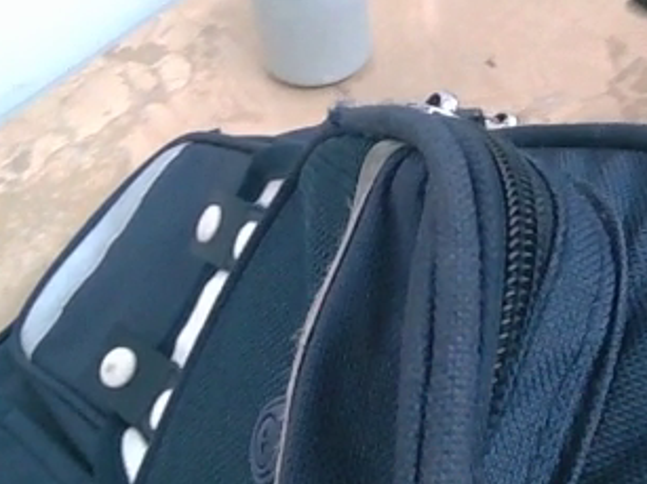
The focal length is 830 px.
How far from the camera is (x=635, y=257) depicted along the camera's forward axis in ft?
0.357

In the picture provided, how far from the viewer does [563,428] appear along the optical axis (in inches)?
3.85

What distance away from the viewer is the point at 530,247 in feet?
0.329

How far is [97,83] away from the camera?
0.597 metres

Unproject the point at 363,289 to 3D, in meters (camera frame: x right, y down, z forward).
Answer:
(0.006, 0.007, 0.122)

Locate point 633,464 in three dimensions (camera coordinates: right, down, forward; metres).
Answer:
(0.037, 0.027, 0.095)

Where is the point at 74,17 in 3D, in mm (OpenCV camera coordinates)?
(-177, -161, 620)

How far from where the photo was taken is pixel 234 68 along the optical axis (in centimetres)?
58.9

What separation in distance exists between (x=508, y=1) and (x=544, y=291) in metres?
0.554

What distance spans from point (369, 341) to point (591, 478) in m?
0.036

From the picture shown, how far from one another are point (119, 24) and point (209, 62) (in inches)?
3.92

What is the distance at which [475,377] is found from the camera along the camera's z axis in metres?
0.080

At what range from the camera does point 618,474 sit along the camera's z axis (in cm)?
9.5

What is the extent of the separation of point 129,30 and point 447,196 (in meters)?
0.614

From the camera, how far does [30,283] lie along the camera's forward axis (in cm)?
47.2

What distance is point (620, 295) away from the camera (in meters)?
0.104
